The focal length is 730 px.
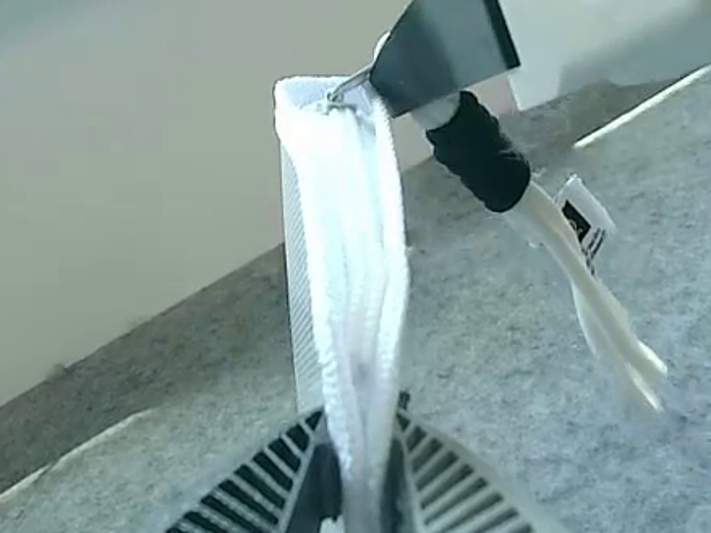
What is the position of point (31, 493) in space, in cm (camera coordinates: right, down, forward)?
(-18.0, 12.6, 40.6)

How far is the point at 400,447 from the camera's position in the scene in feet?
0.394

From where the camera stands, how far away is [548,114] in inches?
22.28

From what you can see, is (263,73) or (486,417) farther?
(263,73)

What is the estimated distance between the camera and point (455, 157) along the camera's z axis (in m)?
0.200

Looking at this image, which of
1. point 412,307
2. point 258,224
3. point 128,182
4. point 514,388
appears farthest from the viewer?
point 258,224

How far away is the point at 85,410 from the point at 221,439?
4.35 inches

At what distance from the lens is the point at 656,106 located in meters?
0.524

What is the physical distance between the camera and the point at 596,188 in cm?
46.9

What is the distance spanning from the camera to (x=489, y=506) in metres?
0.102

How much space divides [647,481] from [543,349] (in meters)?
0.094

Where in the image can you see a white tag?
(588,217)

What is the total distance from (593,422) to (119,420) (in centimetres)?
27.1

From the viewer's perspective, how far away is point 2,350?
47.8cm

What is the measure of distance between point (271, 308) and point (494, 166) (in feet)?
0.984

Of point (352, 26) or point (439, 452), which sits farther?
point (352, 26)

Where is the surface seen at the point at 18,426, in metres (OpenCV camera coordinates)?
(-0.210, 0.100, 0.459)

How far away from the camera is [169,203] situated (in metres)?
0.497
